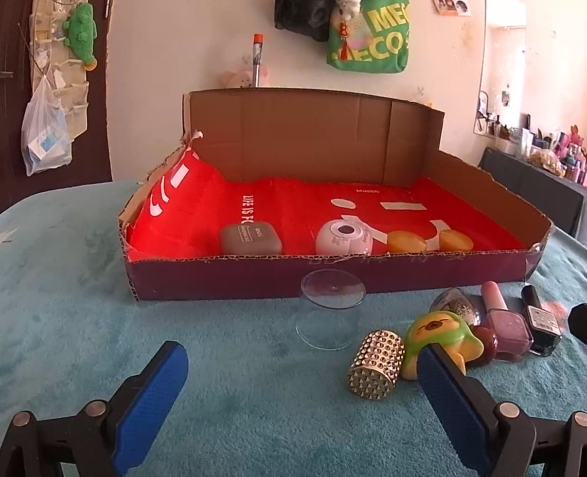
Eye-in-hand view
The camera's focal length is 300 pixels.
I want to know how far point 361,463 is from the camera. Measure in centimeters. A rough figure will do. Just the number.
10
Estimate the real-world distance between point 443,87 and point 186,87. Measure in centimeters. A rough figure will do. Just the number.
114
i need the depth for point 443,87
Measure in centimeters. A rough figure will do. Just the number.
114
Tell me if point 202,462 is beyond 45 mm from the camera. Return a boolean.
true
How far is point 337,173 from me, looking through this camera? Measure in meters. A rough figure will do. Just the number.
0.43
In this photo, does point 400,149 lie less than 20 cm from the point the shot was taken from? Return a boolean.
false
